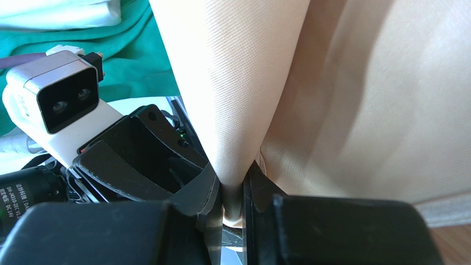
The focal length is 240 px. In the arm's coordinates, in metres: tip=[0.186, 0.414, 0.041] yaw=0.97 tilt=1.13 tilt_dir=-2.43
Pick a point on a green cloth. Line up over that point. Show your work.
Green cloth: at (140, 77)
Spot straight below the gripper: (268, 146)
Error right in the picture ≈ -0.133 m
Error up in the picture ≈ 0.008 m
Picture right, in the arm's axes = (cos(yaw), sin(yaw)) = (cos(0.97), sin(0.97)) = (0.565, 0.825)
Picture up, in the arm's axes = (-sin(yaw), cos(yaw)) = (-0.825, 0.565)
Move = error right * picture right + error up * picture up = -0.133 * (0.565, 0.825) + 0.008 * (-0.825, 0.565) = (-0.082, -0.105) m
Target = tip + move = (0.186, 0.414) + (-0.082, -0.105) = (0.104, 0.309) m
Length of the move = sqrt((-0.082)^2 + (-0.105)^2) = 0.133 m
Lined up already (within 0.02 m)? 0.133 >= 0.02, so no
